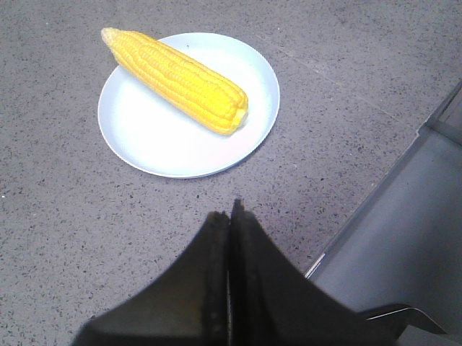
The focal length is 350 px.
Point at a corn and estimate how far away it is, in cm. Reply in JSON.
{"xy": [206, 95], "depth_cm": 32.0}
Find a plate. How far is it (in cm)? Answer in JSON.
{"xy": [149, 133], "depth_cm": 35.8}
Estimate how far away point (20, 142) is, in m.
0.368
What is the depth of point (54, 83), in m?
0.407
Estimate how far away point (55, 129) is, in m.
0.373
